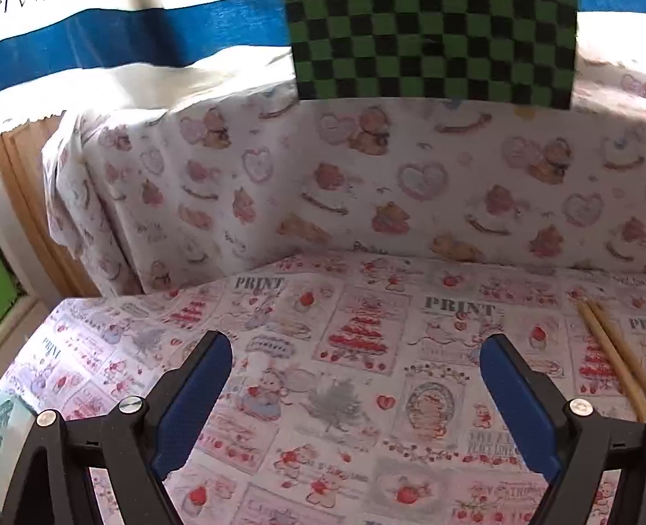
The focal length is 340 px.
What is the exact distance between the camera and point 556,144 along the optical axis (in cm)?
17.9

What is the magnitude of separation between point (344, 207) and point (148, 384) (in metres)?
0.21

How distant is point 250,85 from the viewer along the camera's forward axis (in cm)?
24.5

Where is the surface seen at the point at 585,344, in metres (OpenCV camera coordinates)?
(0.184, 0.063, 0.182)

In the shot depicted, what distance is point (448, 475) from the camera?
143 millimetres

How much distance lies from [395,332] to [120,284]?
1.291 feet

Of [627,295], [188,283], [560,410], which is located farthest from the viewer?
[188,283]

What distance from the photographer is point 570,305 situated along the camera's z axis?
0.21 m

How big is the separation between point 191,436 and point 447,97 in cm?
20.3

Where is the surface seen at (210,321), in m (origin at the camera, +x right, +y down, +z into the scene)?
(-0.102, 0.053, 0.289)

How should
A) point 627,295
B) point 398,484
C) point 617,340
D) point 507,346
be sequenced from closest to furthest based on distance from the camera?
1. point 507,346
2. point 398,484
3. point 617,340
4. point 627,295

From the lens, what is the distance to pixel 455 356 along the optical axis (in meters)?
0.20

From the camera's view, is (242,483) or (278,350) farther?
(278,350)

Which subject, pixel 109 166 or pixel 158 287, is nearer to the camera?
pixel 109 166

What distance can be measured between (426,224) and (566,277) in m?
0.13

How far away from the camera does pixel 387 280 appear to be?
0.27 meters

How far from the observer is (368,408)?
7.26 inches

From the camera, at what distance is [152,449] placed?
64 millimetres

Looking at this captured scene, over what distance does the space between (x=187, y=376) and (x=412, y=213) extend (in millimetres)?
210

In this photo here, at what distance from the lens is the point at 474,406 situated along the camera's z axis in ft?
0.56

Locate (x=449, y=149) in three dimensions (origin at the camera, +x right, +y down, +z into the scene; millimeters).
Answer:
(86, -77, 210)

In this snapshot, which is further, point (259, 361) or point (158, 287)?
point (158, 287)

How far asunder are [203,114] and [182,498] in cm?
27.9
